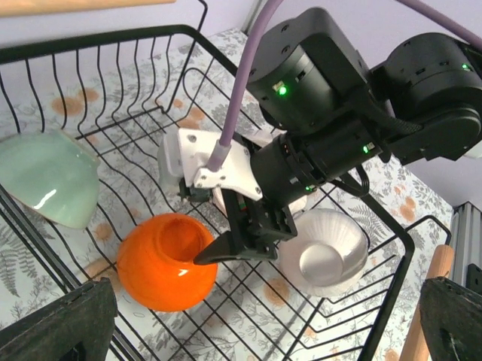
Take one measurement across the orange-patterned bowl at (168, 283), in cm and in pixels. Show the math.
Real span ≈ 9.8 cm
Edge pixels: (159, 215), (174, 310)
Apparent span = √((174 − 159)² + (310 − 215)²) = 96 px
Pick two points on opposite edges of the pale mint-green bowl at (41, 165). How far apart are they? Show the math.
Real span ≈ 7.5 cm
Edge pixels: (22, 202), (67, 135)
Apparent span = √((67 − 22)² + (202 − 135)²) = 81 px
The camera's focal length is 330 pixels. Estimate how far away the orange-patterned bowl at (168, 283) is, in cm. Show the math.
Depth = focal length × real span / apparent span = 330 × 9.8 / 96 = 33.7 cm
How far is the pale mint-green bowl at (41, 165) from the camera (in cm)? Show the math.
Depth = focal length × real span / apparent span = 330 × 7.5 / 81 = 30.6 cm
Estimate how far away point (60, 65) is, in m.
0.45
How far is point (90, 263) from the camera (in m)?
0.37
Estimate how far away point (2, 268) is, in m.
0.33
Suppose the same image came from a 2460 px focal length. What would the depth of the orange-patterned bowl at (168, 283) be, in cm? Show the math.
Depth = focal length × real span / apparent span = 2460 × 9.8 / 96 = 251.1 cm
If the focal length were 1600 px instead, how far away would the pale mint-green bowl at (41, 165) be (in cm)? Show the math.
Depth = focal length × real span / apparent span = 1600 × 7.5 / 81 = 148.1 cm
